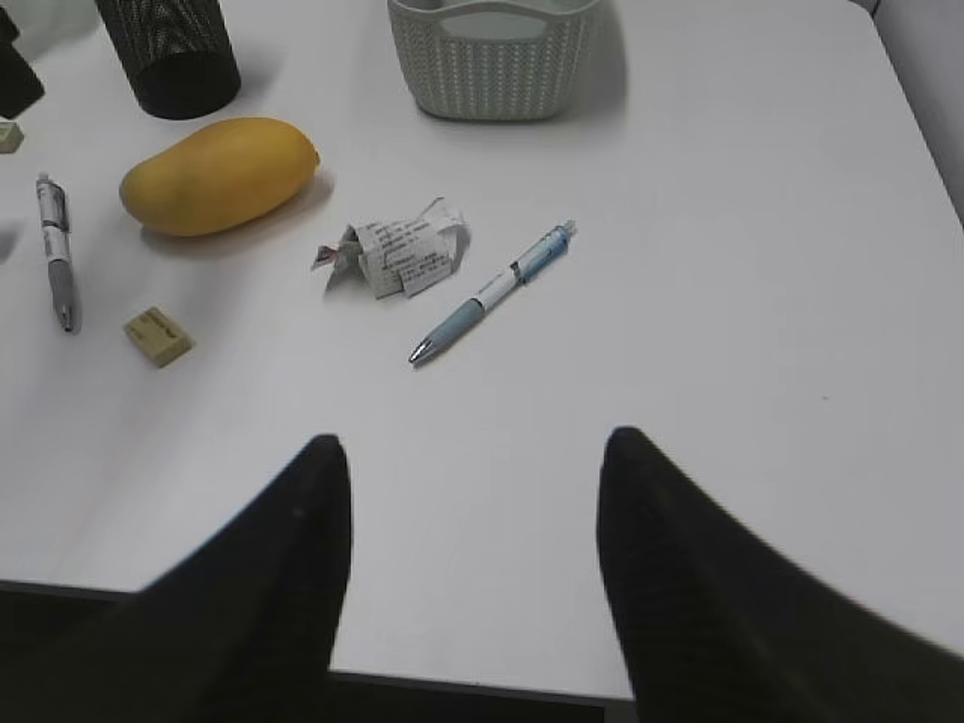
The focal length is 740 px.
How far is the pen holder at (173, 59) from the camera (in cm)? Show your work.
Real size ≈ 7.4 cm
Edges: (123, 66), (227, 36)
Size in the image = √((227 - 123)² + (66 - 36)²) = 108 px
Depth = focal length · real size / size in the image = 740 · 7.4 / 108 = 50.7 cm
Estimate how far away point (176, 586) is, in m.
0.076
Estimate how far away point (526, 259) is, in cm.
44.0
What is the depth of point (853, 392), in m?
0.393
